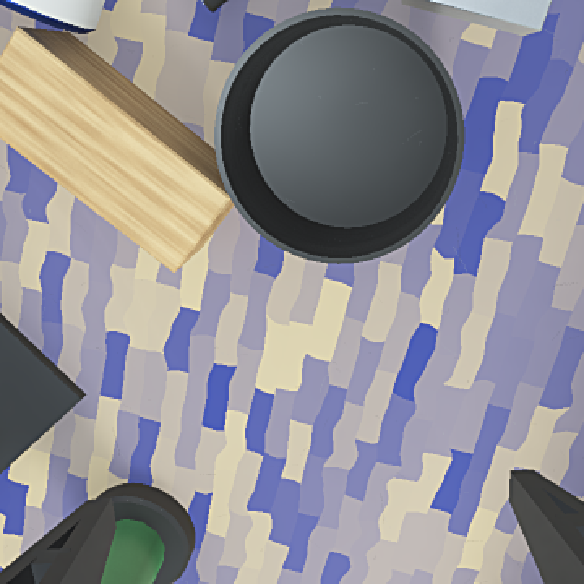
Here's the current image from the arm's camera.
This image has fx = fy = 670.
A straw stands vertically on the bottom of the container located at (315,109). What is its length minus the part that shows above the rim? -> 0.074 m
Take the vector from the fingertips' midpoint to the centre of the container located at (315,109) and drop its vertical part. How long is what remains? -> 0.030 m
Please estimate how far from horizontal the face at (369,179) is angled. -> 0 deg
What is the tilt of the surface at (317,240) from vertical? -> 0 deg
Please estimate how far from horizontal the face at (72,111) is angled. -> 0 deg
